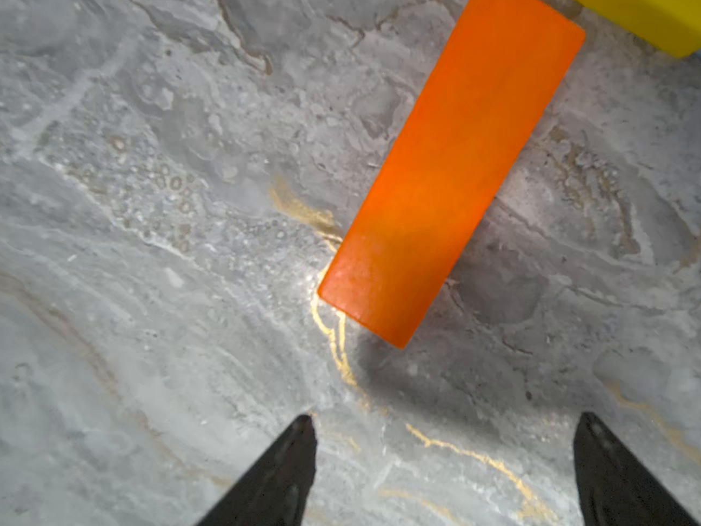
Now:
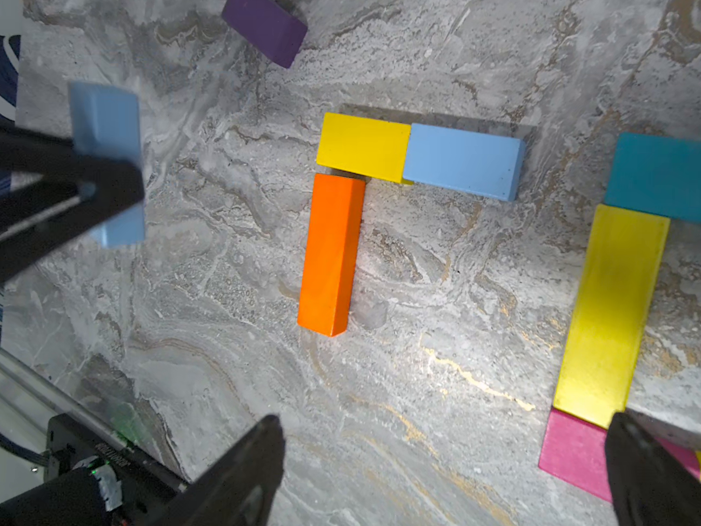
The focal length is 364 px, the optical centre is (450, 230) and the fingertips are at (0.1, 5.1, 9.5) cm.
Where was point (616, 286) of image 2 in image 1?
out of view
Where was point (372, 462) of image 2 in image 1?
out of view
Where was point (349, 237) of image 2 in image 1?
[527, 129]
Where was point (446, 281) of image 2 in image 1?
[687, 269]
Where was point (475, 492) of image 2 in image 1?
out of view
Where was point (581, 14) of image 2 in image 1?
out of view
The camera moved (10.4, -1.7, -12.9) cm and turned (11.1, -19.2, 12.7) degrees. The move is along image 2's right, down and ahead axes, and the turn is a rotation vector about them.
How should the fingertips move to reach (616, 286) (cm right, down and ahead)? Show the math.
Same point in image 1: out of view, so can't triangulate
Depth by eye ≈ 15.7 cm
Right of the camera ≈ 7.2 cm
Down from the camera ≈ 2.2 cm
From the fingertips = (right, down, depth) - fingertips = (7.2, 2.2, 15.7) - (0.1, 5.1, 9.5) = (7.1, -2.9, 6.2) cm
If I closed now, would that point be between the fingertips? no
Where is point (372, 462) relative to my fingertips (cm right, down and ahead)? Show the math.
Same point in image 1: out of view, so can't triangulate
Depth by eye ≈ 22.1 cm
Right of the camera ≈ -4.7 cm
Down from the camera ≈ 13.1 cm
From the fingertips = (right, down, depth) - fingertips = (-4.7, 13.1, 22.1) - (0.1, 5.1, 9.5) = (-4.8, 8.0, 12.6) cm
If I closed now, would that point be between the fingertips? no
